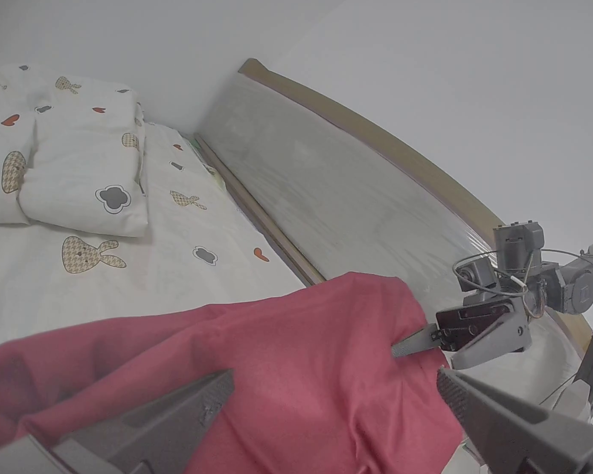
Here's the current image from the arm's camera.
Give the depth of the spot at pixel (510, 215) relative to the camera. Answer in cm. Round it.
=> approximately 40 cm
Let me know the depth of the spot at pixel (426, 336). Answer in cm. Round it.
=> approximately 18 cm
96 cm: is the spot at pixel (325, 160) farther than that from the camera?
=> no
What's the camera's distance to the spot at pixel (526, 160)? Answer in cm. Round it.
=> approximately 38 cm
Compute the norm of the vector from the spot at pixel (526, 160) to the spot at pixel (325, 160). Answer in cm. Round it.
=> approximately 53 cm
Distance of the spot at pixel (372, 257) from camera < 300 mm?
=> no
